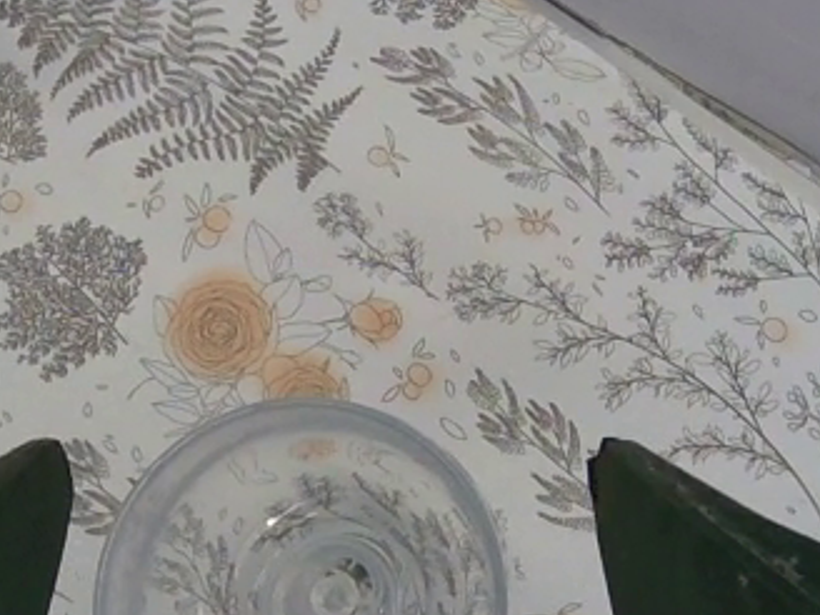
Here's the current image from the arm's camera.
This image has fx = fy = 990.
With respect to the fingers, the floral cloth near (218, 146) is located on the left.
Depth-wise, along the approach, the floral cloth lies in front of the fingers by 22 centimetres.
